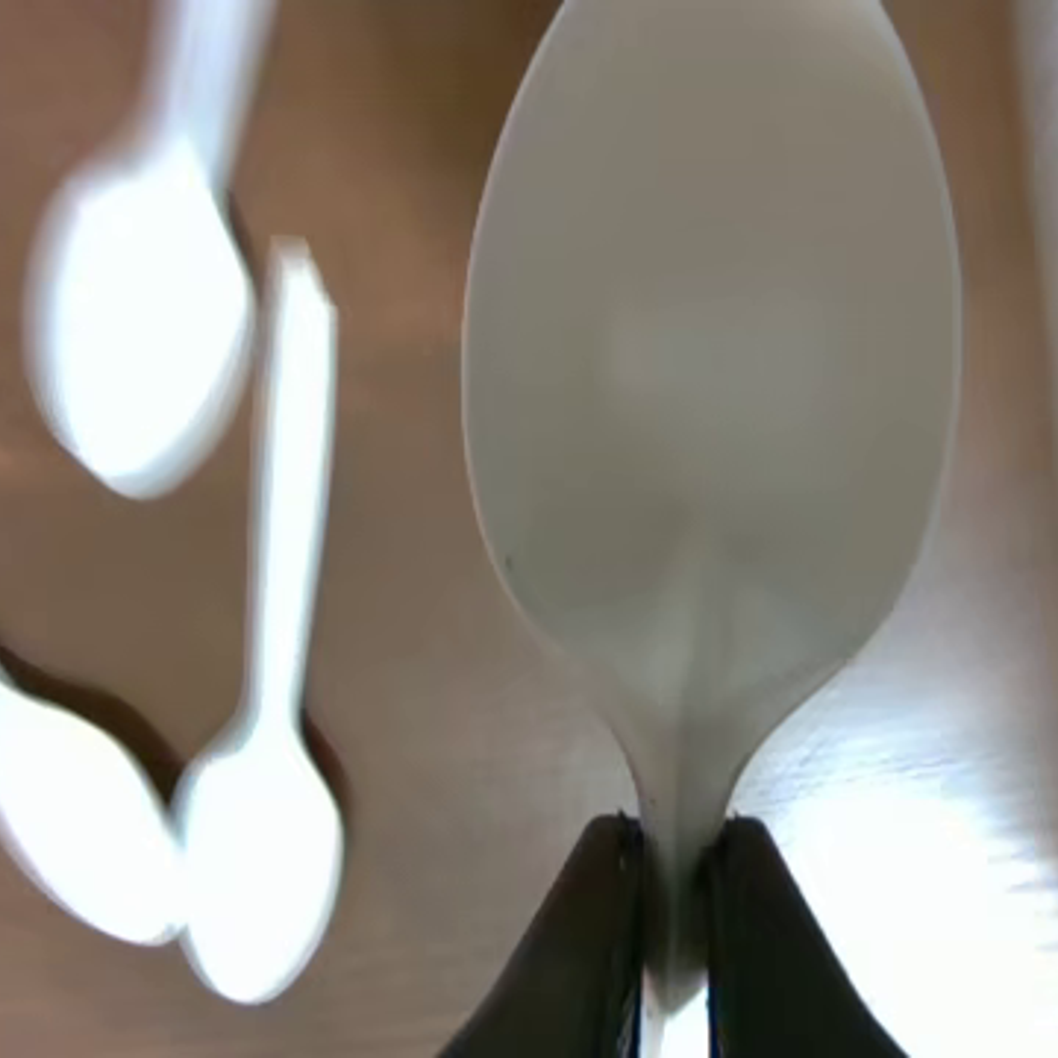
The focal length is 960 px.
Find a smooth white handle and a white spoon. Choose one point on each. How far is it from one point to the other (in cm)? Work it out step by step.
Smooth white handle: at (301, 362), depth ≈ 21.9 cm
White spoon: at (66, 797), depth ≈ 23.1 cm
Gap in the image plane ≈ 12.1 cm
Depth gap = 23.1 − 21.9 = 1.2 cm
Straight-line distance = √(gap in the image plane² + depth gap²) = √(12.1² + 1.2²) = 12.2 cm
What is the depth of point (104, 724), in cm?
23.8
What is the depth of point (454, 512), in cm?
22.5
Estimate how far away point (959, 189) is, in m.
0.208
